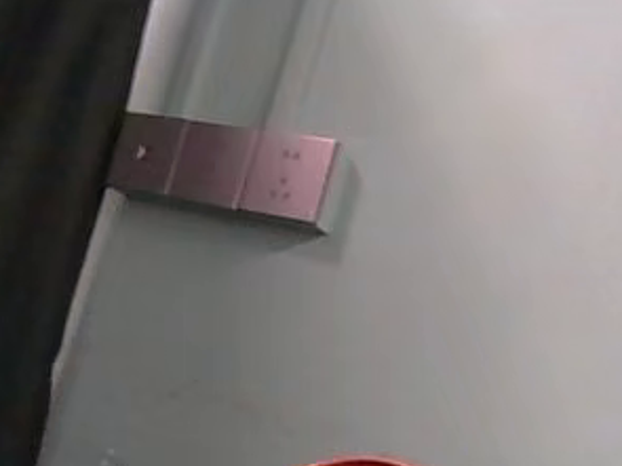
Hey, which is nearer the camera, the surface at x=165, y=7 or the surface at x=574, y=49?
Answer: I'd say the surface at x=574, y=49.
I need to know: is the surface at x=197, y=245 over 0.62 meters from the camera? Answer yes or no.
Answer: yes
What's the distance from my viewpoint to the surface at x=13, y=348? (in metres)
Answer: Roughly 0.861 meters.
